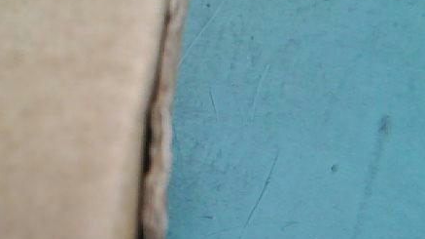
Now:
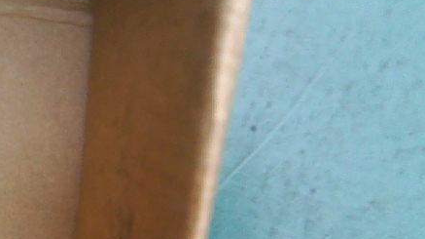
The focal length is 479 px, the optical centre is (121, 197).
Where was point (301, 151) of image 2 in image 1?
[240, 15]
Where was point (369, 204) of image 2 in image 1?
[288, 42]
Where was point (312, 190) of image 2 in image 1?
[251, 38]
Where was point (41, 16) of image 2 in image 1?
out of view
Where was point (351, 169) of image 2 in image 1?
[272, 22]
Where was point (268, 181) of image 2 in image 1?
[223, 35]
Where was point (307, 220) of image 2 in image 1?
[252, 57]
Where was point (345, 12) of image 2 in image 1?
out of view
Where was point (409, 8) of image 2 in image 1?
out of view
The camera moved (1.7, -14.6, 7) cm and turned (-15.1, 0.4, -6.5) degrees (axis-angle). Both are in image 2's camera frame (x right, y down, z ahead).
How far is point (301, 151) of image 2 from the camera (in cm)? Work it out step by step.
Match in image 1: (240, 15)
Lens distortion: small
Corrected for the turn = (240, 15) rotated by (15.1, -0.4, 6.5) degrees = (284, -131)
Disparity in y = -131 - 151 = -282 px
Pixels from centre = -131 - 197 = -328 px
Depth = (focal length * move down - pixels from centre * move ahead) / disparity = (479 * (-14.6) - (-328) * 7) / (-282) = (-6993.4 - (-2296)) / (-282) = -4697.4 / (-282) = 16.7 cm
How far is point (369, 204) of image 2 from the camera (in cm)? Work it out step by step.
Match in image 1: (288, 42)
Lens distortion: small
Corrected for the turn = (288, 42) rotated by (15.1, -0.4, 6.5) degrees = (332, -90)
Disparity in y = -90 - 204 = -294 px
Pixels from centre = -90 - 197 = -287 px
Depth = (focal length * move down - pixels from centre * move ahead) / disparity = (479 * (-14.6) - (-287) * 7) / (-294) = (-6993.4 - (-2009)) / (-294) = -4984.4 / (-294) = 17.0 cm
